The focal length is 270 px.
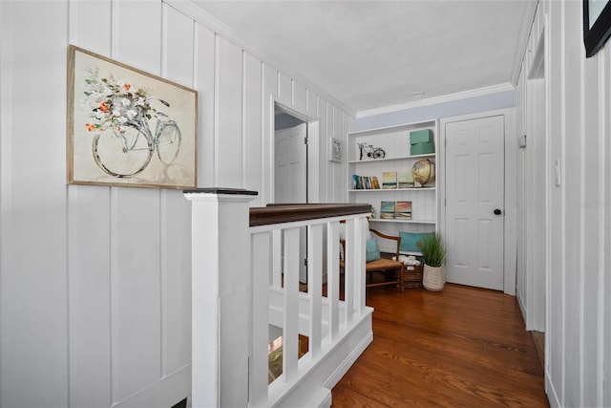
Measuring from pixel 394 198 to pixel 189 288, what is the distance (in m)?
3.01

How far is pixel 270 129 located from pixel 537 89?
221cm

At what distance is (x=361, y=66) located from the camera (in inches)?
109

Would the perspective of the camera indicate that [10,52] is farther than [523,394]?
No

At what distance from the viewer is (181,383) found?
180 cm

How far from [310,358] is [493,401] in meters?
0.95

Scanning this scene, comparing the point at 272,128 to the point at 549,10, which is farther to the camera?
the point at 272,128

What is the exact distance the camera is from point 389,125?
3.90m

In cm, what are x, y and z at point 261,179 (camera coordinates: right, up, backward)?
(-41, 23, -251)

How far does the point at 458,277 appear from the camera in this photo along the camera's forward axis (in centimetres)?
342

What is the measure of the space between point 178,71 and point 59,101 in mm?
717

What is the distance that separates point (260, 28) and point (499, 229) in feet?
10.8

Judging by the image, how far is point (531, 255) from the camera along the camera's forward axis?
7.18 feet

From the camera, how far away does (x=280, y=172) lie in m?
3.73

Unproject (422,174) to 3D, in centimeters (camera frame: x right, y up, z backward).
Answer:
(152, 38, -355)

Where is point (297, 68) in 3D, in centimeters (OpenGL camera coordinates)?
(-8, 140, -282)

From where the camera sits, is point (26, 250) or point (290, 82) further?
point (290, 82)

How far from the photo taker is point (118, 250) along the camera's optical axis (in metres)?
1.52

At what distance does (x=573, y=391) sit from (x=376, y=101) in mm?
3436

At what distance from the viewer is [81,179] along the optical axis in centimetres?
137

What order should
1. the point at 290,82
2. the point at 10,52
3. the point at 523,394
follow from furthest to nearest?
the point at 290,82
the point at 523,394
the point at 10,52

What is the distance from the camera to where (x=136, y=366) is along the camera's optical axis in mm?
1580

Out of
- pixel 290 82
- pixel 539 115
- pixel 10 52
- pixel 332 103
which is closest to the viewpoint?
pixel 10 52
